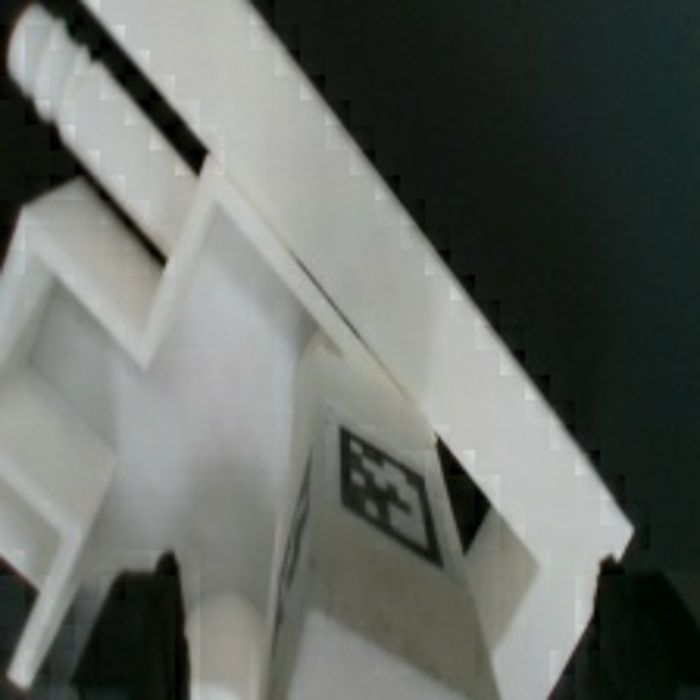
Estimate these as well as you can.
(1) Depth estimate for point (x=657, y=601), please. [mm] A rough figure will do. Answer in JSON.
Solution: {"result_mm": 75}
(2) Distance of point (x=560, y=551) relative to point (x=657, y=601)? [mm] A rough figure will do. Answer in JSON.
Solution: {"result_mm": 70}
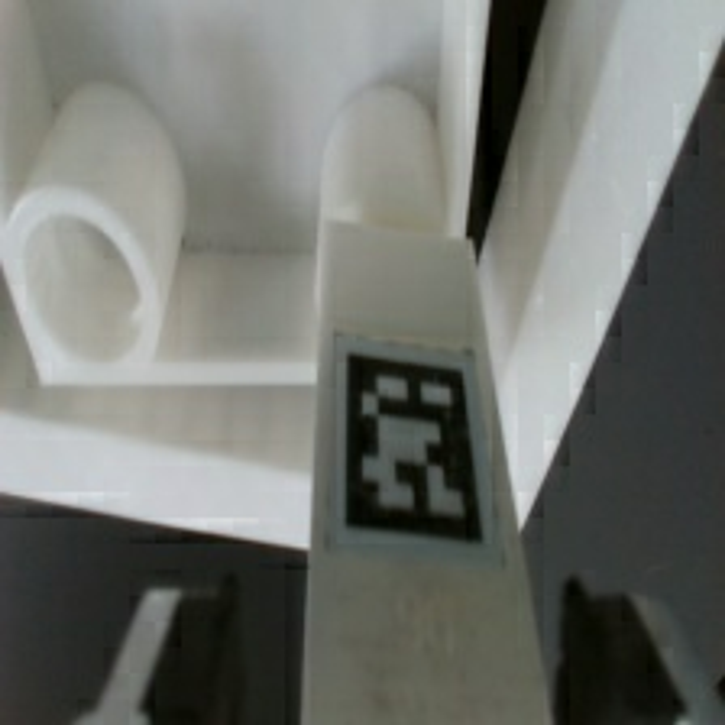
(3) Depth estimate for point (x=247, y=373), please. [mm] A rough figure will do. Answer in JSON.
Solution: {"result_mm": 128}
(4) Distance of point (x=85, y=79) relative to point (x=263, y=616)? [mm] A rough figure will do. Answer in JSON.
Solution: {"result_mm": 147}
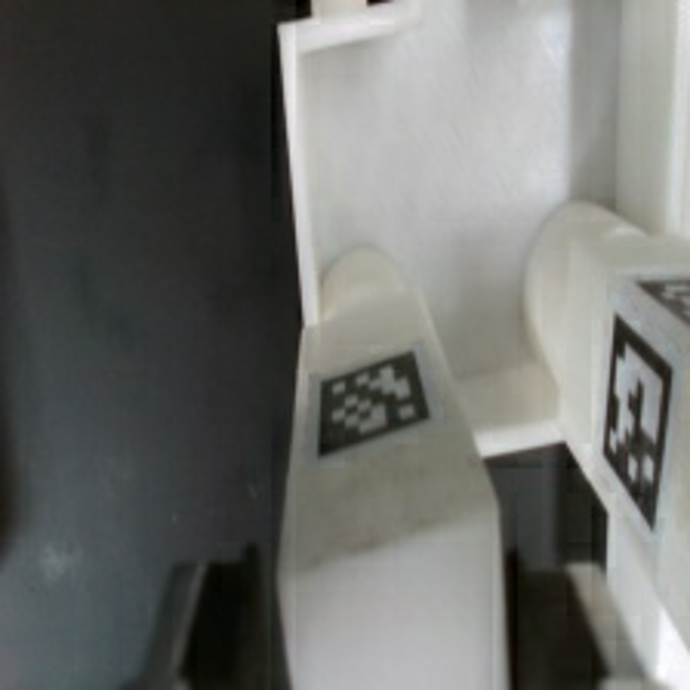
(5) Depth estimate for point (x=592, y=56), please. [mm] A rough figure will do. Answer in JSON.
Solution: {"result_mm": 148}
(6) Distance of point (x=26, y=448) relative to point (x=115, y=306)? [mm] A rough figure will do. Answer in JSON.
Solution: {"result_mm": 43}
